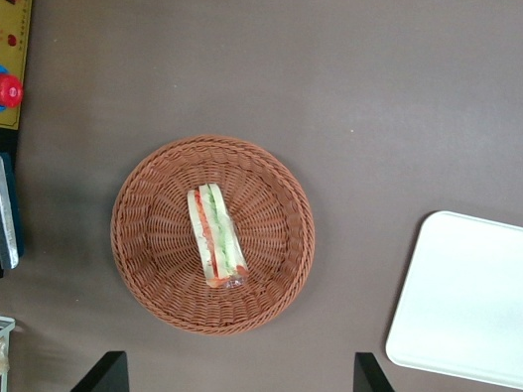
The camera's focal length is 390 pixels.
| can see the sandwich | yes |
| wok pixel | can't see any wok |
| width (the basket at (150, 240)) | 29.4 cm |
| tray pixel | (497, 304) |
